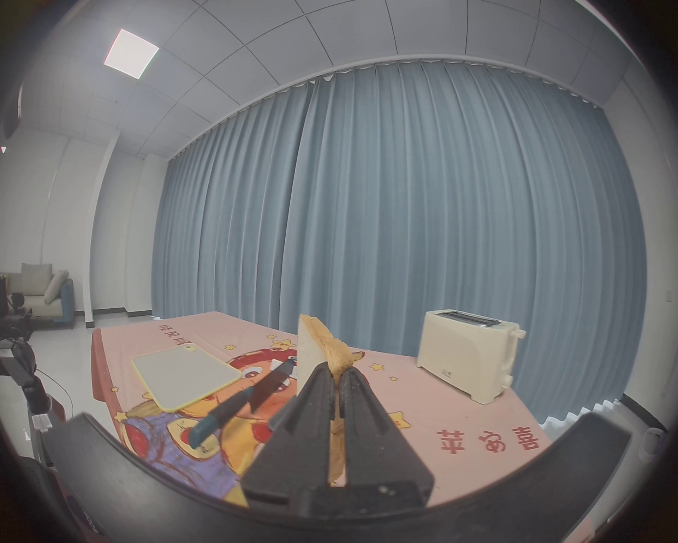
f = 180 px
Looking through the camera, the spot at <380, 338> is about 104 cm away.
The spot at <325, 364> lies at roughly 9 cm from the camera.
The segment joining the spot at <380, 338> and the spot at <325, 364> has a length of 105 cm.
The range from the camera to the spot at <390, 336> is 102 cm.
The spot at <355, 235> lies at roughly 110 cm from the camera.
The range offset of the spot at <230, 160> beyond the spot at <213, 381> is 128 cm.
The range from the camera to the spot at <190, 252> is 179 cm.
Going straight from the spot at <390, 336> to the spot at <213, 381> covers 92 cm.
